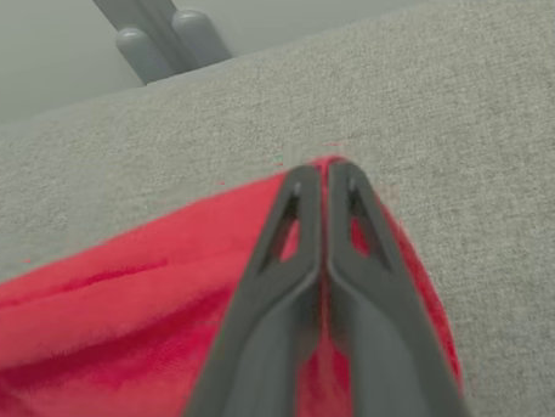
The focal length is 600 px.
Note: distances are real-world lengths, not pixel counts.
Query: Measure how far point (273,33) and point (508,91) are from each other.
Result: Estimated: 437 mm.
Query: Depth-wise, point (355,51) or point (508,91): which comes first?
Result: That would be point (508,91).
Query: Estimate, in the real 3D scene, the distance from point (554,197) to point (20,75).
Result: Roughly 666 mm in a straight line.
